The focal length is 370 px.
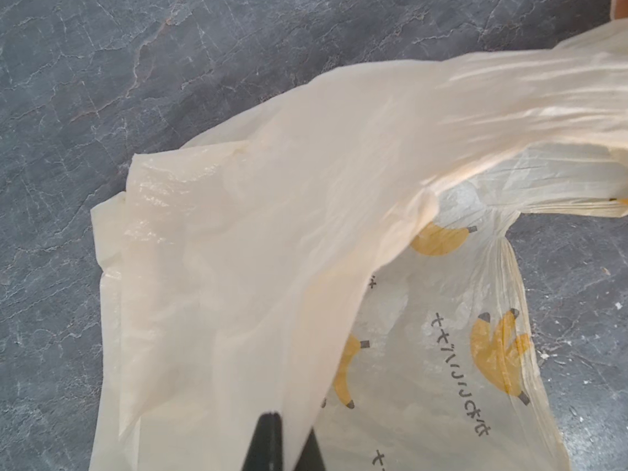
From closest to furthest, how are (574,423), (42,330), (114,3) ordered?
1. (574,423)
2. (42,330)
3. (114,3)

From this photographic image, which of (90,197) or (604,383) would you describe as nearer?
(604,383)

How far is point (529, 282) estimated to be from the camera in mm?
313

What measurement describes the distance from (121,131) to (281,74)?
0.16m

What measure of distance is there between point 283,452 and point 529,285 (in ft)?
0.96

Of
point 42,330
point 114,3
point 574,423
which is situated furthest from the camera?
point 114,3

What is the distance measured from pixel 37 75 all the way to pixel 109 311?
25.6cm

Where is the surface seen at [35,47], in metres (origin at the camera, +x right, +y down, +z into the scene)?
(-0.295, -0.187, 0.358)

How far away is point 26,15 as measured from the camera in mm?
363

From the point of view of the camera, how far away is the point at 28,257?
340 mm

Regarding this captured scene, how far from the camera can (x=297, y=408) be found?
0.09 meters

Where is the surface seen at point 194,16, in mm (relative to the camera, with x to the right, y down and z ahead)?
(-118, -202, 349)

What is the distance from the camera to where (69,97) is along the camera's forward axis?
351mm

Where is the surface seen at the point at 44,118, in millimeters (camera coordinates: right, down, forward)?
(-277, -112, 350)

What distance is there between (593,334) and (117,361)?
0.37m

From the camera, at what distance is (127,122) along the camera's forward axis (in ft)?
1.13

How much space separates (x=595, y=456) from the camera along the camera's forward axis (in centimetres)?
30.1

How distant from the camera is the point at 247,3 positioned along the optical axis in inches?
13.64

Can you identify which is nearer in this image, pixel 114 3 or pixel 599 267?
pixel 599 267

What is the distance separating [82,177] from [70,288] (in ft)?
0.33

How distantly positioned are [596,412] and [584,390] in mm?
16

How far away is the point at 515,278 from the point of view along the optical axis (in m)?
0.29

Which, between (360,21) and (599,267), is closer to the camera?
(599,267)
